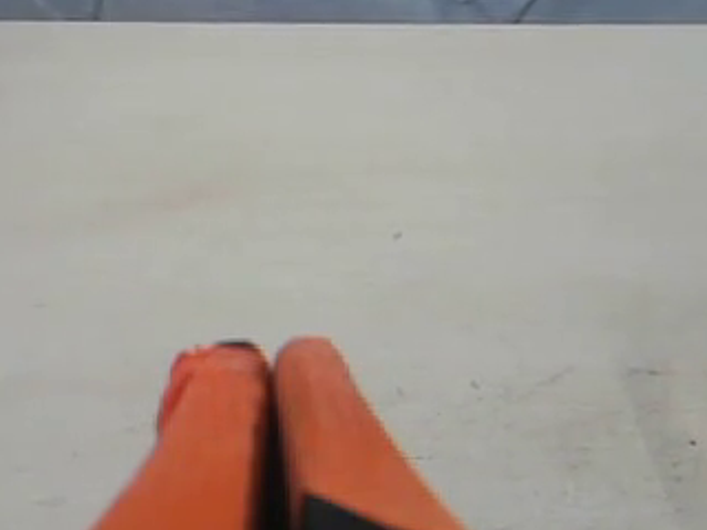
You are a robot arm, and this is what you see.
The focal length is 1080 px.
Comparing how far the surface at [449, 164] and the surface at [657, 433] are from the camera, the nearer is the surface at [657, 433].
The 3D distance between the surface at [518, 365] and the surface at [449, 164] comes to 15 cm.
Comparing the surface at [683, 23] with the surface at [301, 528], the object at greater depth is the surface at [683, 23].
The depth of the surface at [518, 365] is 43 cm.
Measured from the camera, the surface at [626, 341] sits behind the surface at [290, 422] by 35 cm.
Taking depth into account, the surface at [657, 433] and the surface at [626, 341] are 5 cm apart.
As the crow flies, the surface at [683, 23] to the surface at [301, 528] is 75 cm.
